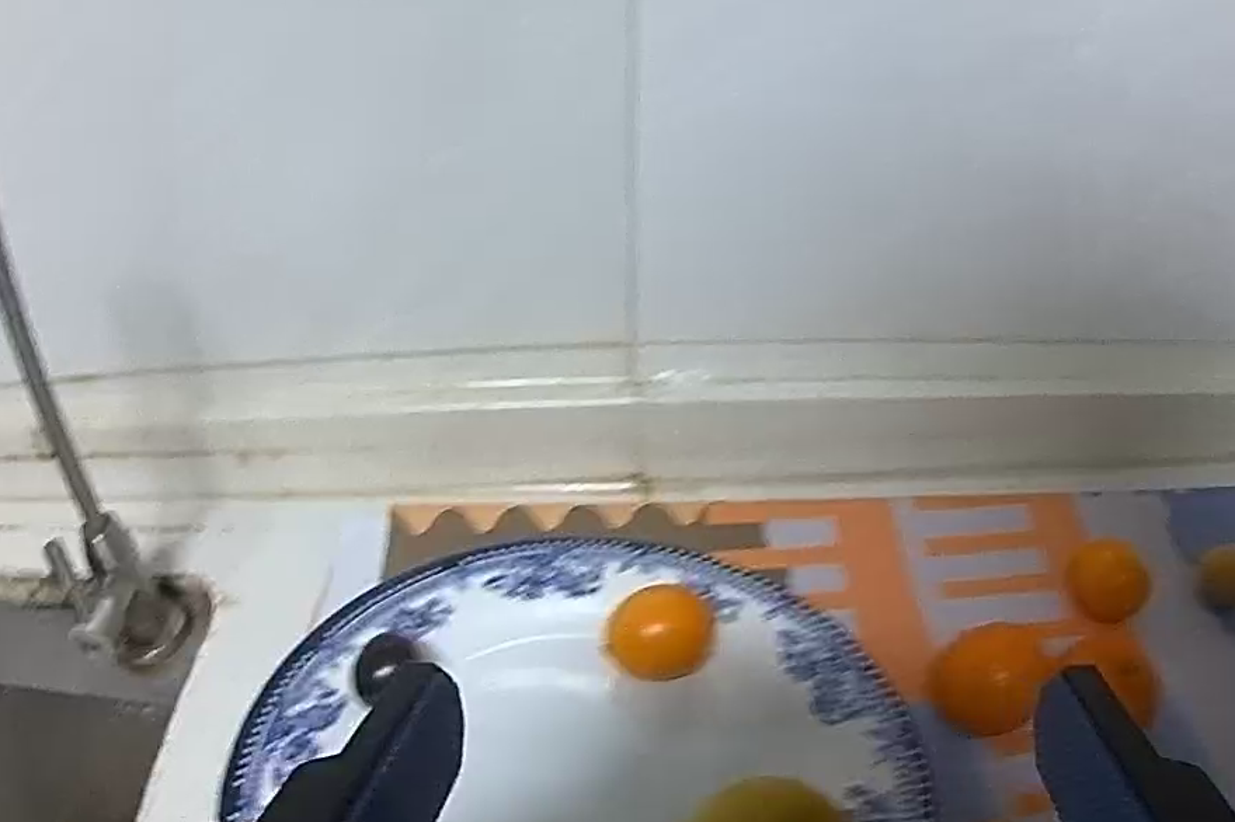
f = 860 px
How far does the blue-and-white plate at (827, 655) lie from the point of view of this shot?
28.6 cm

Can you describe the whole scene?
A white plate with a blue patterned rim sits on a counter against a pale tiled wall, holding an orange fruit, a yellowish round item and a dark round item. More orange fruits lie to the right on an orange, white and blue printed surface. Part of a sink and a metal fitting are at the left, and two dark gripper fingers come in from the bottom.

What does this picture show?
A gripper reaches over a patterned plate with small round items on it, beside a sink and a tiled wall.

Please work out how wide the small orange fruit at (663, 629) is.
3.7 cm

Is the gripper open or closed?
The gripper is open, with its two dark fingers spread well apart.

